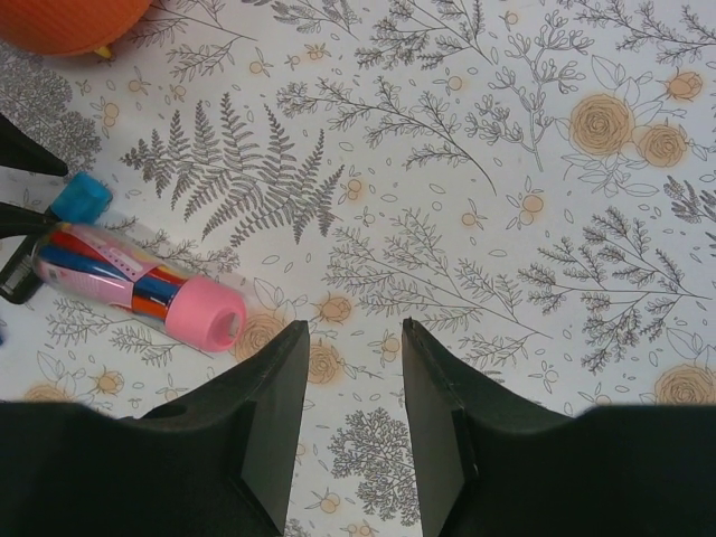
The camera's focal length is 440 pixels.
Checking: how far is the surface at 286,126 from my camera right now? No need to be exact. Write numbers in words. Two hundred ninety-nine millimetres
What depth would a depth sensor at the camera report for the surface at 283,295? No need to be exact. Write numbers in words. Three hundred two millimetres
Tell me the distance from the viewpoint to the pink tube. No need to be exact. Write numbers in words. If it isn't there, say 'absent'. Two hundred sixty-eight millimetres
